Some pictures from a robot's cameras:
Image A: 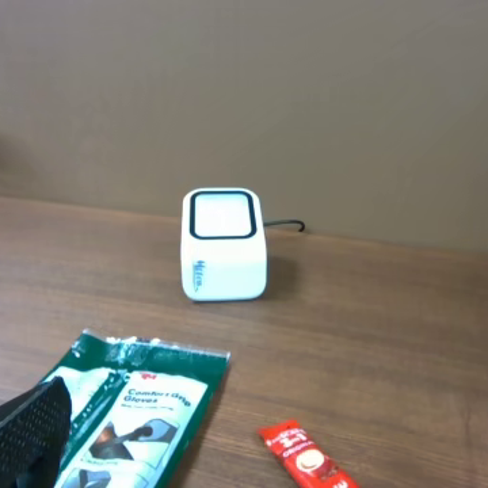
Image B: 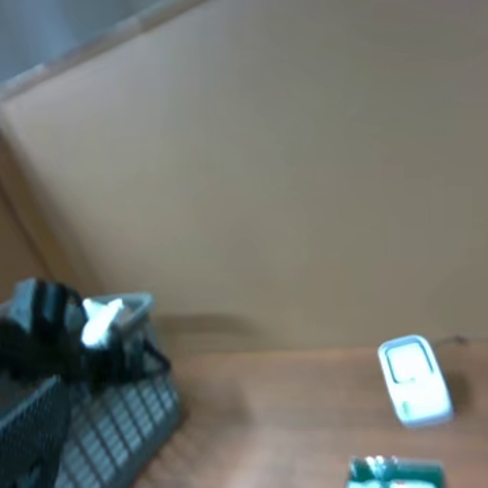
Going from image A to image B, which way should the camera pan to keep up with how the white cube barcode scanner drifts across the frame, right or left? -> right
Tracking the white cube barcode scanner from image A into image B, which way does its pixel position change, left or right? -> right
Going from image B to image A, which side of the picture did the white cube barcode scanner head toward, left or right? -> left
